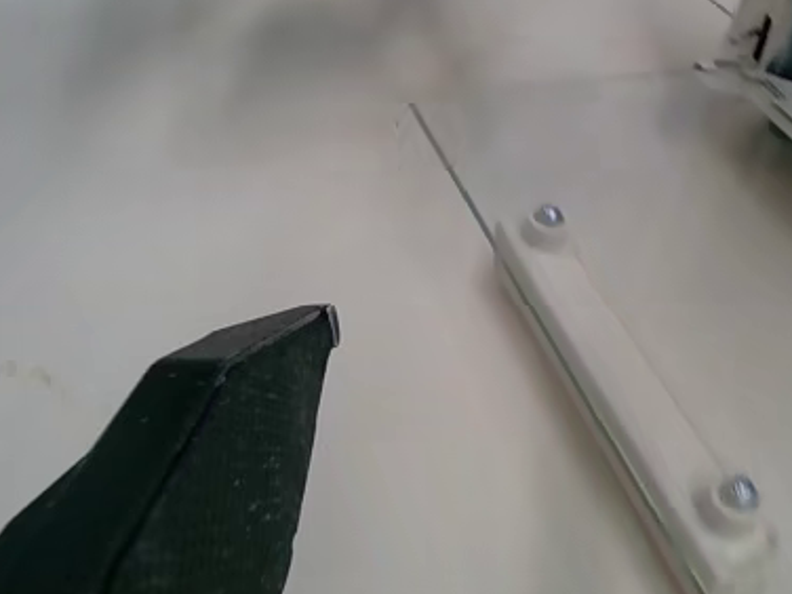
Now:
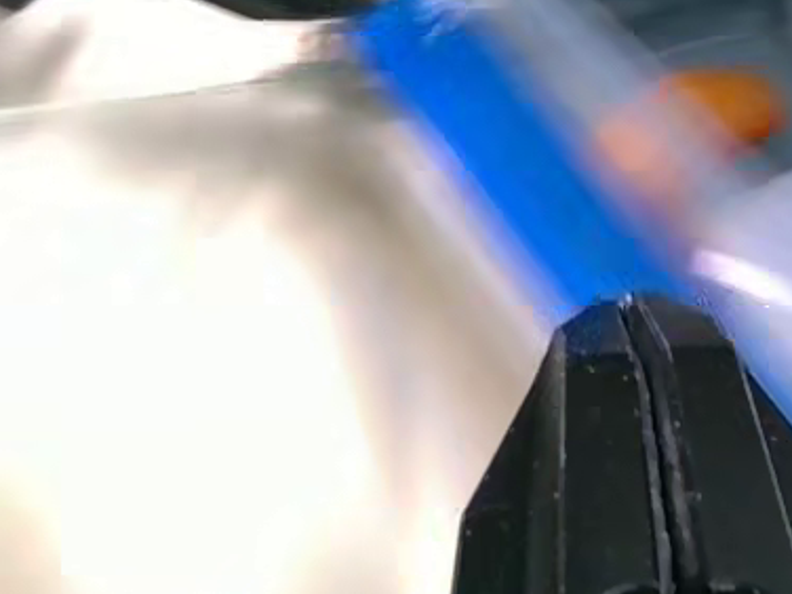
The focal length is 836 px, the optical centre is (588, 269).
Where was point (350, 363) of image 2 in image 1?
[751, 248]
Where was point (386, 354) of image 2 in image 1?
[774, 245]
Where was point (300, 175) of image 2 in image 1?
[685, 132]
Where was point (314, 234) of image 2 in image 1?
[706, 169]
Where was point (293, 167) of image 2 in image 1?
[679, 127]
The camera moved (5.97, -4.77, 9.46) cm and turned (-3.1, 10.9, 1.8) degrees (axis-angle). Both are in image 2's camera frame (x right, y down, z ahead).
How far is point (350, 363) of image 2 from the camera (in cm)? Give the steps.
In image 1: (751, 248)
Lens distortion: small
With the camera's turn undone = (751, 248) rotated by (3.1, -10.9, -1.8) degrees = (589, 201)
Disparity in x = 589 - 350 = 239 px
Pixels from centre = 589 - 588 = 1 px
Depth = (focal length * move right - pixels from centre * move ahead) / disparity = (836 * 5.97 - 1 * 9.46) / 239 = (4990.92 - 9.46) / 239 = 4981.46 / 239 = 20.8 cm
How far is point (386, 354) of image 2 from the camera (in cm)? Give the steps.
In image 1: (774, 245)
Lens distortion: small
With the camera's turn undone = (774, 245) rotated by (3.1, -10.9, -1.8) degrees = (611, 197)
Disparity in x = 611 - 386 = 225 px
Pixels from centre = 611 - 588 = 23 px
Depth = (focal length * move right - pixels from centre * move ahead) / disparity = (836 * 5.97 - 23 * 9.46) / 225 = (4990.92 - 217.58) / 225 = 4773.34 / 225 = 21.2 cm
